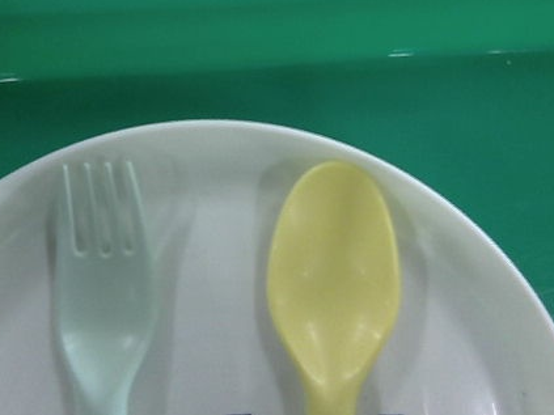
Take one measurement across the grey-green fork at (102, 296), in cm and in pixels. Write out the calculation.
Real span ≈ 2.6 cm
Edge pixels: (53, 296), (156, 296)
Span in the image = 156 - 53 = 103 px
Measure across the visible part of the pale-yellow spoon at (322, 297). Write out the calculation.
Real span ≈ 3.4 cm
Edge pixels: (266, 297), (400, 297)
Span in the image = 400 - 266 = 134 px
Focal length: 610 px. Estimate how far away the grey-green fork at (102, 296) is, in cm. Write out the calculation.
Depth = focal length · real span / span in the image = 610 · 2.6 / 103 = 15.4 cm
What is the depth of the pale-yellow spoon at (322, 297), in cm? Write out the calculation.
Depth = focal length · real span / span in the image = 610 · 3.4 / 134 = 15.5 cm
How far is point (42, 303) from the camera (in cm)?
16.0
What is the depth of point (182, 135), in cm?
15.4
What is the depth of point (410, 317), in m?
0.163
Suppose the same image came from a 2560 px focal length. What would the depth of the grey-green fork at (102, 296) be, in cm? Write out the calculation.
Depth = focal length · real span / span in the image = 2560 · 2.6 / 103 = 64.6 cm
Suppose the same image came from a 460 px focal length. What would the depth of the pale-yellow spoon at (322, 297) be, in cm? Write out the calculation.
Depth = focal length · real span / span in the image = 460 · 3.4 / 134 = 11.7 cm
